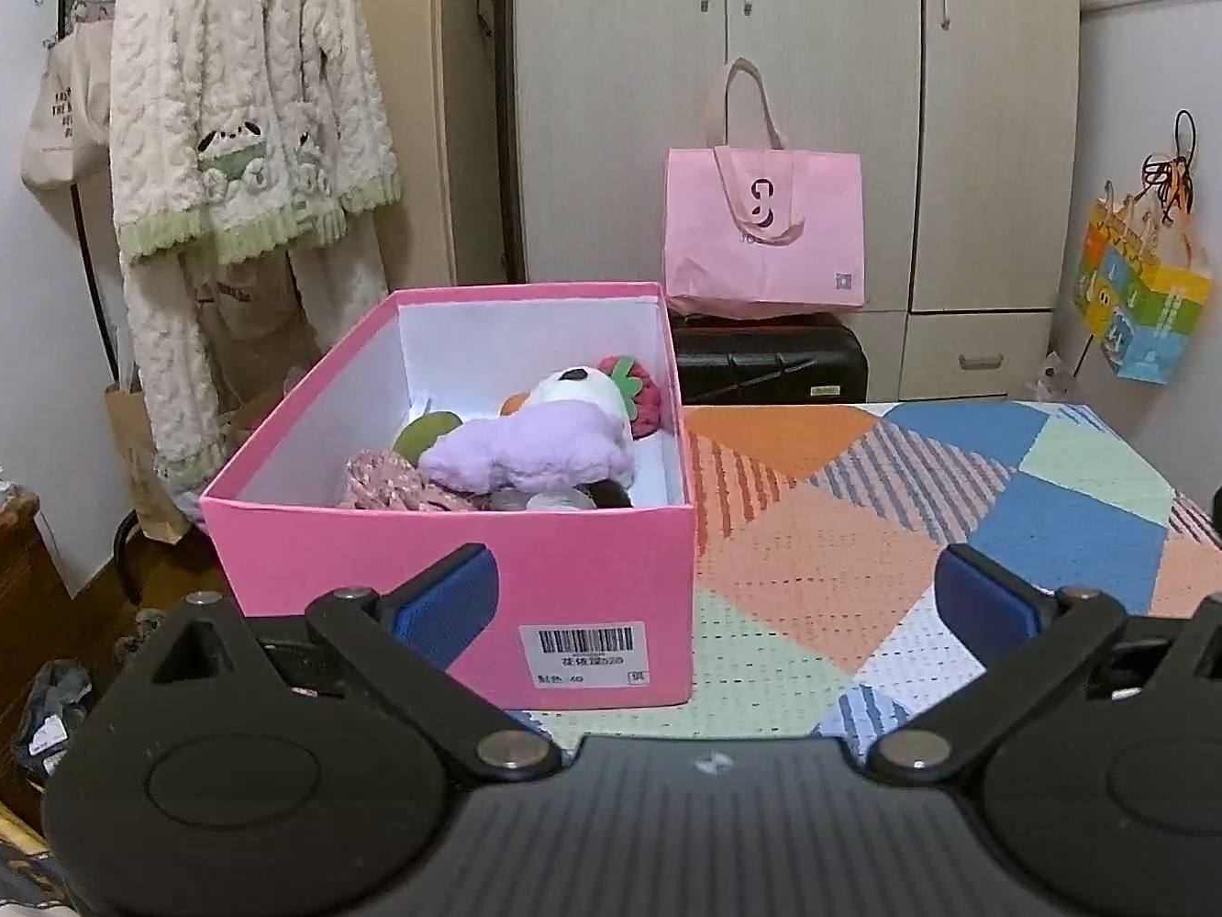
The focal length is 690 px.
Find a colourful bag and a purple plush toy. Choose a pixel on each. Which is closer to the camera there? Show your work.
Colourful bag: pixel (764, 231), depth ~ 105.6 cm
Purple plush toy: pixel (565, 442), depth ~ 31.9 cm
Compare the depths: 31.9 < 105.6
Answer: purple plush toy
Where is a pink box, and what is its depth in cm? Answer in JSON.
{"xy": [453, 348], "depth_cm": 49.4}
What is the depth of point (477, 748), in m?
0.057
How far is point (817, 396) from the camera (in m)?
1.053
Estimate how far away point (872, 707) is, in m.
0.282
